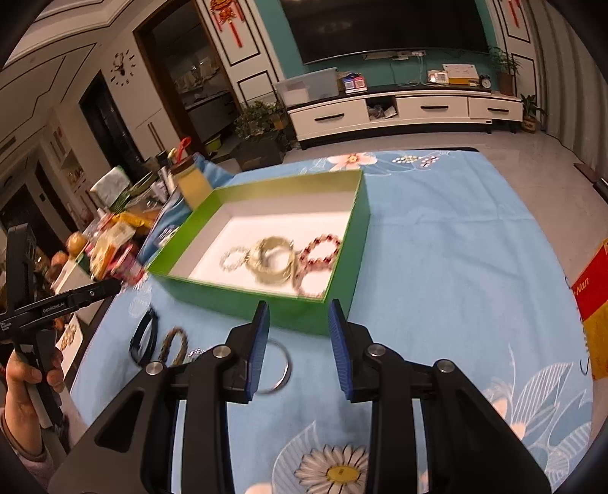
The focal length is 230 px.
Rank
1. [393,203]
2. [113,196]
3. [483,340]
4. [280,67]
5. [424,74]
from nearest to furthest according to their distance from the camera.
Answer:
[483,340] < [393,203] < [113,196] < [424,74] < [280,67]

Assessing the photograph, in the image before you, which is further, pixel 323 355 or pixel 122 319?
pixel 122 319

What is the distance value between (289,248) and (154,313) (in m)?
0.24

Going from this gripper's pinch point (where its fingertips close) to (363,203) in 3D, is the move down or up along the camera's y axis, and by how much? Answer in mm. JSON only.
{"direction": "up", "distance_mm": 92}

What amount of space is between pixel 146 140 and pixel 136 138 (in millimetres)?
204

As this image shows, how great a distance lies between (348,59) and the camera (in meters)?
1.44

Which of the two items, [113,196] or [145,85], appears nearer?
[113,196]

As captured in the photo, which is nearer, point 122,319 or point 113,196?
point 122,319

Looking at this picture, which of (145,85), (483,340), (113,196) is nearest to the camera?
(483,340)

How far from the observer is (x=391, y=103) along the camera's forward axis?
4.902 ft

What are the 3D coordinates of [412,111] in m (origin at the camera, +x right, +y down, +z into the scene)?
(0.844, -1.020, 1.394)

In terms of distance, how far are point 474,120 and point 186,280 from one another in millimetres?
2090

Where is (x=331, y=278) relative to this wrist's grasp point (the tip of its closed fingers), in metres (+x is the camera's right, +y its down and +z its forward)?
(0.023, -0.012, 0.051)

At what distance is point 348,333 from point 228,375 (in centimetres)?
5.1

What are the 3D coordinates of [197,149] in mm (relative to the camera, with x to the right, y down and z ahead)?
(-1278, -1204, 2515)

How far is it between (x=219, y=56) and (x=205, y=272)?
87.61 inches

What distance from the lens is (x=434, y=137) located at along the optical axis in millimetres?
1447

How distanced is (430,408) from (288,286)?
0.23 metres

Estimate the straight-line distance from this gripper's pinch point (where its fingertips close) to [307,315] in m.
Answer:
0.07

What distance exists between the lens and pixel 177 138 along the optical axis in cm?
226.3

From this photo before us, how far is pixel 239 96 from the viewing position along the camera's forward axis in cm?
182.2

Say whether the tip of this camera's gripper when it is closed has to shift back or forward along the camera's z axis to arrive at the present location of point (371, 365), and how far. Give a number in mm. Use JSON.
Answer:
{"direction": "back", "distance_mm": 56}

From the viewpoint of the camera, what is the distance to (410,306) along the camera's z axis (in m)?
0.21

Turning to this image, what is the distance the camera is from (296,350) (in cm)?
22.2

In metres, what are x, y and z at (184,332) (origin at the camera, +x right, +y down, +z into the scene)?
(-0.158, 0.115, 0.275)

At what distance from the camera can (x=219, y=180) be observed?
58.2 cm

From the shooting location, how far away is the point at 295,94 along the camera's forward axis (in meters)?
1.52
